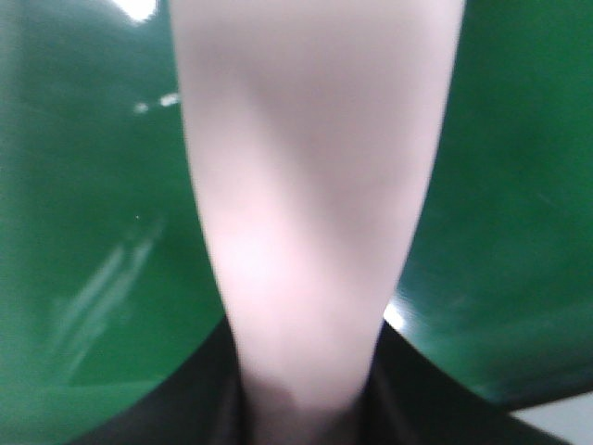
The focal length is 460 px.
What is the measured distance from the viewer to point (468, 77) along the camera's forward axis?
15.5 cm

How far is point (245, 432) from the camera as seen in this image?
88mm

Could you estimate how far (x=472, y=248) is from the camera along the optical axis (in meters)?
0.186

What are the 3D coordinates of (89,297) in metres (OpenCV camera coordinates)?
(-0.082, 0.036, 0.181)

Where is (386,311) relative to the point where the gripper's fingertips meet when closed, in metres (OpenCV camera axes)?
(0.038, 0.014, 0.075)

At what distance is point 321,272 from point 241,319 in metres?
0.026

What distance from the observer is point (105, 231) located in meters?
0.169

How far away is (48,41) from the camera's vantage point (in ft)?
0.460

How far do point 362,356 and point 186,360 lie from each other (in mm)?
32

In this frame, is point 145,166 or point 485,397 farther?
point 485,397

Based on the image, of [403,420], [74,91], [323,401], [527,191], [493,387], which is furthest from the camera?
[493,387]

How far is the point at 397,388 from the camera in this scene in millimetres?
72

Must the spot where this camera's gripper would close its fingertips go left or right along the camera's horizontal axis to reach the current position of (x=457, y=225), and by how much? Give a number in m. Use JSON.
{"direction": "right", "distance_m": 0.063}

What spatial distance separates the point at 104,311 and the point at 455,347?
0.153 meters

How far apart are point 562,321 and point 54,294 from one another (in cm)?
21.6

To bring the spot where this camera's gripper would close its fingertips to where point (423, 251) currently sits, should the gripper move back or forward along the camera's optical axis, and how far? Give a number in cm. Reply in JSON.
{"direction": "forward", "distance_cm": 6.4}

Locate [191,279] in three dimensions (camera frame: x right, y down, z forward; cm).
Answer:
(-4.2, 2.9, 18.2)

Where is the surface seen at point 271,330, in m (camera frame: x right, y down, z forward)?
(-0.004, 0.021, 0.076)

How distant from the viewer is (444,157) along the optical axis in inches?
6.56

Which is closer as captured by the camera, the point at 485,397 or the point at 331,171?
the point at 331,171

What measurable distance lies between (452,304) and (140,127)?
145 mm

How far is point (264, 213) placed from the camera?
79mm

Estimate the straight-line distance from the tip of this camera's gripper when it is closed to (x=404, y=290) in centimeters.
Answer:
8.6

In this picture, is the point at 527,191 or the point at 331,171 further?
the point at 527,191

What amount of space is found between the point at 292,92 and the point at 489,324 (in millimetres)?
175

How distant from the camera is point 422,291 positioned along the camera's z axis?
19.3cm

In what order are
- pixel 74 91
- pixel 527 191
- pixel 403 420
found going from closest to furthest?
pixel 403 420 < pixel 74 91 < pixel 527 191
